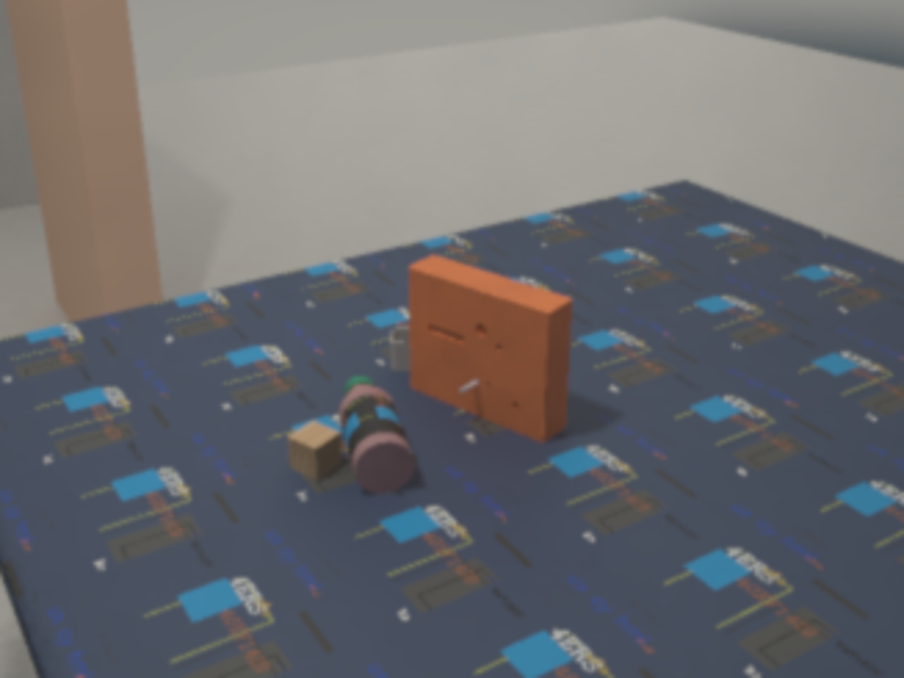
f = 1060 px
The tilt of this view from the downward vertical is 63°.
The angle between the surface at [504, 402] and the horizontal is 90°.
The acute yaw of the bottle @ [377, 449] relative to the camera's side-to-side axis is 77°.
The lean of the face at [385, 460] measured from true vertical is 0°.
